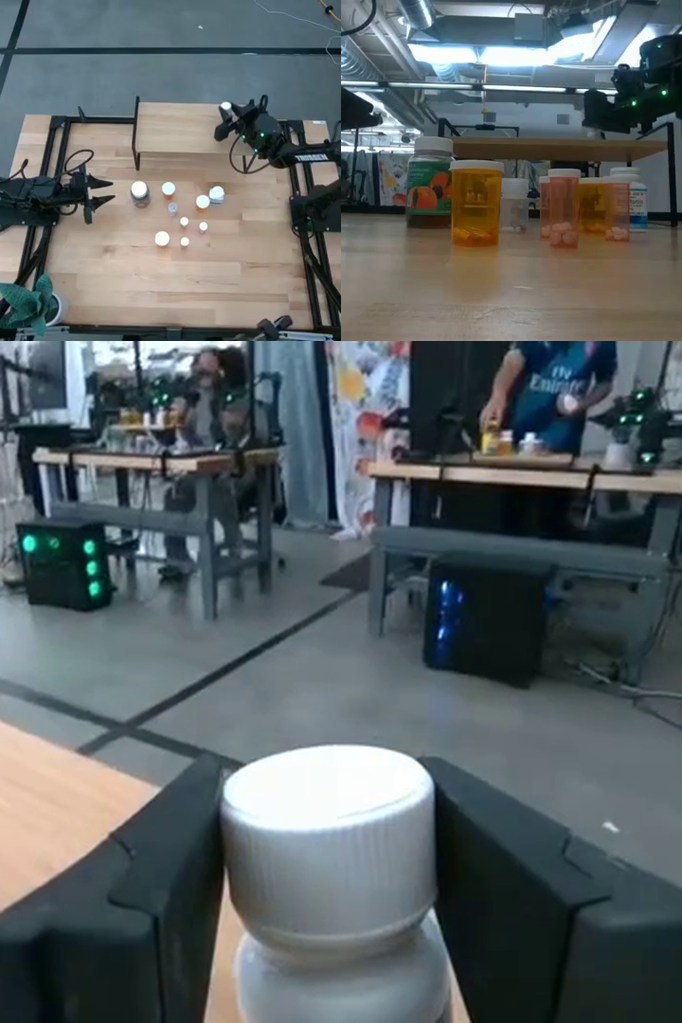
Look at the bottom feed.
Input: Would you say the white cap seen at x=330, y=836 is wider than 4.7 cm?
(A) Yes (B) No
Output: (B) No
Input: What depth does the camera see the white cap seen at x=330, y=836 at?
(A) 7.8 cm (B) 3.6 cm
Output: (A) 7.8 cm
